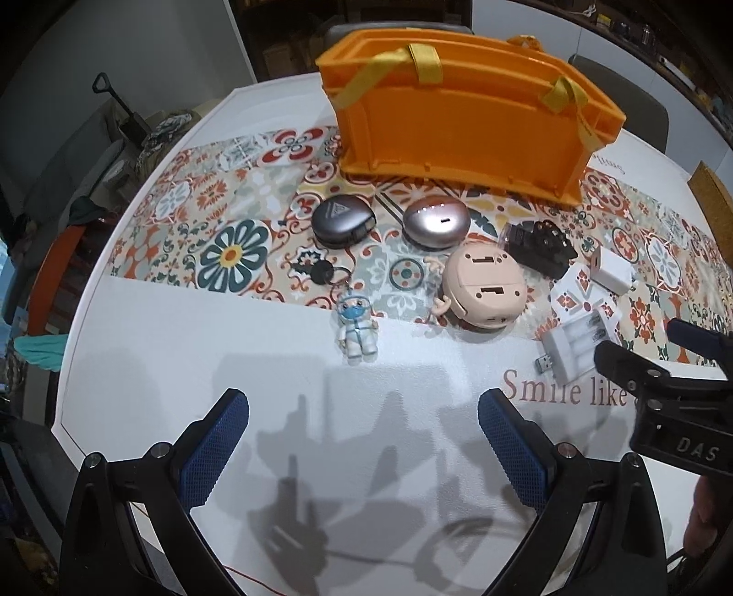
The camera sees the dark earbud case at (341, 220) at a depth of 0.240 m.
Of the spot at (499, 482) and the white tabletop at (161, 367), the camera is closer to the spot at (499, 482).
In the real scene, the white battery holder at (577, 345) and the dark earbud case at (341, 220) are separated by 0.236 m, point to point.
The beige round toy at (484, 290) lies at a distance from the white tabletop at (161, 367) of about 0.311 m.
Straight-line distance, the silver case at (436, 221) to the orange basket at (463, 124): 0.103 m.
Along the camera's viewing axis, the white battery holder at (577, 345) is 0.189 m out.
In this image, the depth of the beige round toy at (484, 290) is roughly 0.189 m.
